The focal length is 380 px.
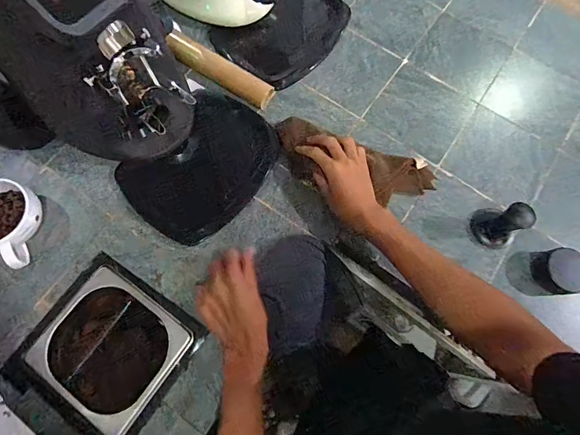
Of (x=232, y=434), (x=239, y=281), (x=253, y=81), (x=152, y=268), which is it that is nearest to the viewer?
(x=232, y=434)

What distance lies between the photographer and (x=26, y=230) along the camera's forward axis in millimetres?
547

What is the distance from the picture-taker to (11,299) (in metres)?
0.56

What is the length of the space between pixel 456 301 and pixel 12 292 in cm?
60.9

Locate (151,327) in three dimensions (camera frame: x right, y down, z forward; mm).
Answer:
(-198, 154, 558)

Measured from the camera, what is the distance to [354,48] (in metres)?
0.69

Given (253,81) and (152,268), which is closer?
(152,268)

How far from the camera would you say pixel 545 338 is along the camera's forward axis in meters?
0.41

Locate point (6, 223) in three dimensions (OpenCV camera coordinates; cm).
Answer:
(-42.6, 0.7, 57.0)

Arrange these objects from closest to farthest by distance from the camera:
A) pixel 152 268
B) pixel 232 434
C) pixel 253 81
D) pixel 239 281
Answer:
pixel 232 434 < pixel 239 281 < pixel 152 268 < pixel 253 81

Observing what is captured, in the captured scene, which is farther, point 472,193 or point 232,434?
point 472,193

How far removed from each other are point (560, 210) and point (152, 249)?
2.107 feet

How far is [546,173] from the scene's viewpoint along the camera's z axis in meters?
0.64

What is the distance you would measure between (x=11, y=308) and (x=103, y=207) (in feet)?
0.61

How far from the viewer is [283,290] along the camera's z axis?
0.57 meters

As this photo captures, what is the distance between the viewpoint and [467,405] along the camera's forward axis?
0.44m

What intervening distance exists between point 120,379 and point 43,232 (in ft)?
0.81

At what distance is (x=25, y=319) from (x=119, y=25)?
431mm

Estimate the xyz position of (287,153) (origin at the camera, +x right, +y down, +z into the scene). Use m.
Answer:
(-0.005, -0.106, 0.627)

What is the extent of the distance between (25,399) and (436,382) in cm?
52.9

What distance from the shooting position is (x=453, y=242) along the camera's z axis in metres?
0.60

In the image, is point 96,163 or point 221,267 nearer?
point 221,267

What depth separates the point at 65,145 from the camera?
598mm
